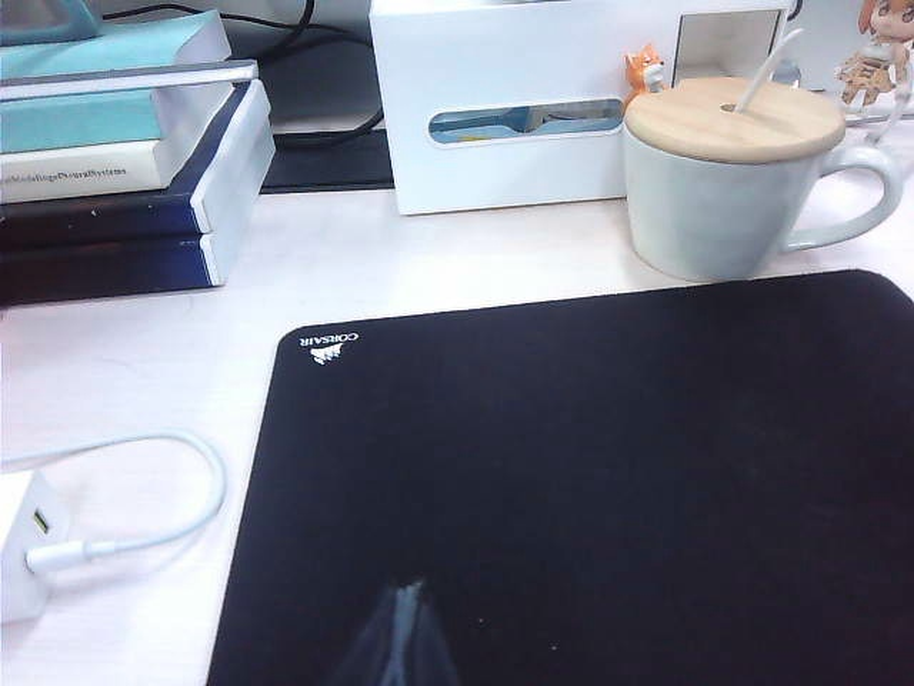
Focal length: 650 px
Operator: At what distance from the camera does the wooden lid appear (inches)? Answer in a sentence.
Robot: I'd estimate 12.2 in.
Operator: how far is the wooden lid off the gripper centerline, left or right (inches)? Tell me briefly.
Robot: 5.2 in to the right.
